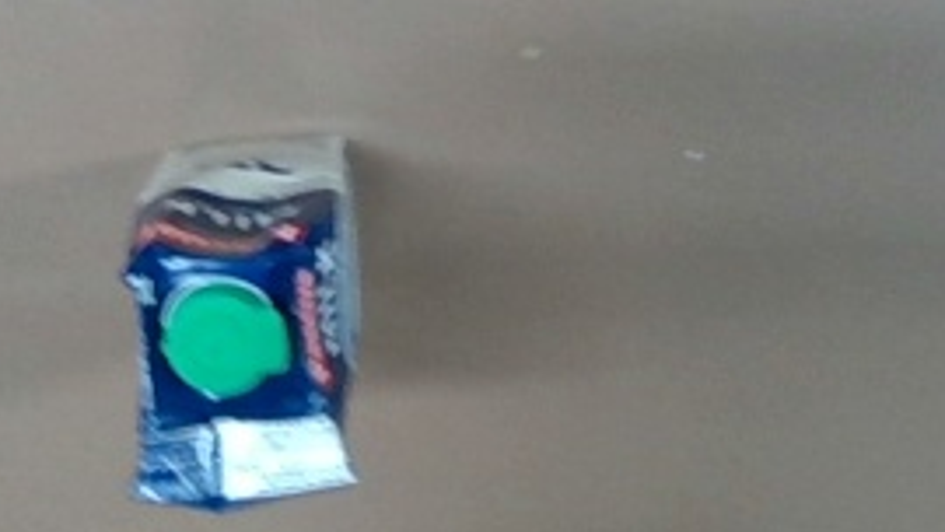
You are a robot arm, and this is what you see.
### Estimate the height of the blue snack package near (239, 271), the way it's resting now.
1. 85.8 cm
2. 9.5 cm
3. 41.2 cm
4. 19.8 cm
4

